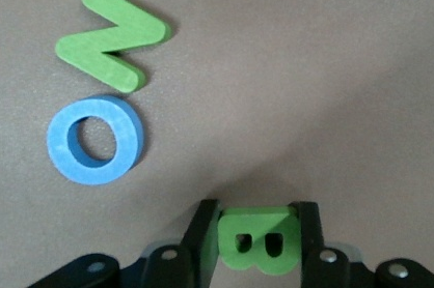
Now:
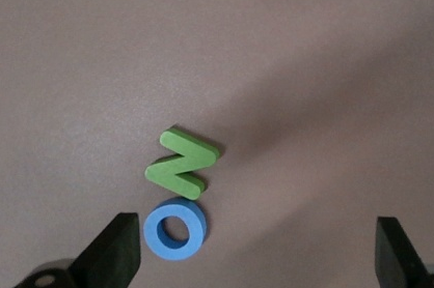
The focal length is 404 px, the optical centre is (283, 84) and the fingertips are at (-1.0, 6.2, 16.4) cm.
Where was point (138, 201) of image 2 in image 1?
[45, 91]
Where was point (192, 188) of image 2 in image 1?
[126, 74]
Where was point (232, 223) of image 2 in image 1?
[179, 139]
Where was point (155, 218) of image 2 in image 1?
[66, 117]
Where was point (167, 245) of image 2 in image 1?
[81, 161]
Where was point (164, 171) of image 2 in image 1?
[86, 46]
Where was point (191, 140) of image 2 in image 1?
[130, 1]
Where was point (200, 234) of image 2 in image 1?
[133, 148]
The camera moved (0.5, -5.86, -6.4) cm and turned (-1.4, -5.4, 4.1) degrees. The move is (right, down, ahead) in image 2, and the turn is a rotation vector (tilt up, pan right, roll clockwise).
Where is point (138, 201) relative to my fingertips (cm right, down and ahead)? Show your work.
Same point in image 1: (45, 91)
Lens distortion: small
Corrected for the turn = (45, 91) rotated by (1.4, 5.4, -4.1) degrees = (95, 96)
Shift in y = 96 - 201 = -105 px
Pixels from centre = 96 - 84 = 12 px
Depth = (focal length * move down - pixels from centre * move ahead) / shift = (404 * (-5.86) - 12 * (-6.4)) / (-105) = (-2367.44 - (-76.8)) / (-105) = -2290.64 / (-105) = 21.8 cm
Right of the camera = (x - centre x) * depth / focal length = (138 - 283) * 21.8 / 404 = -7.8 cm
Down from the camera = (y - centre y) * depth / focal length = (201 - 84) * 21.8 / 404 = 6.3 cm
From the fingertips = (right, down, depth) - fingertips = (-7.8, 6.3, 21.8) - (-1.0, 6.2, 16.4) = (-6.8, 0.1, 5.4) cm
Would closing now pinch that exact spot? no
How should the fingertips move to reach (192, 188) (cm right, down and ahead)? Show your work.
Same point in image 1: (126, 74)
Lens distortion: small
Corrected for the turn = (126, 74) rotated by (1.4, 5.4, -4.1) degrees = (168, 74)
Shift in y = 74 - 188 = -114 px
Pixels from centre = 74 - 84 = -10 px
Depth = (focal length * move down - pixels from centre * move ahead) / shift = (404 * (-5.86) - (-10) * (-6.4)) / (-114) = (-2367.44 - 64) / (-114) = -2431.44 / (-114) = 21.3 cm
Right of the camera = (x - centre x) * depth / focal length = (192 - 283) * 21.3 / 404 = -4.8 cm
Down from the camera = (y - centre y) * depth / focal length = (188 - 84) * 21.3 / 404 = 5.5 cm
From the fingertips = (right, down, depth) - fingertips = (-4.8, 5.5, 21.3) - (-1.0, 6.2, 16.4) = (-3.8, -0.7, 4.9) cm
Would closing now pinch that exact spot? no
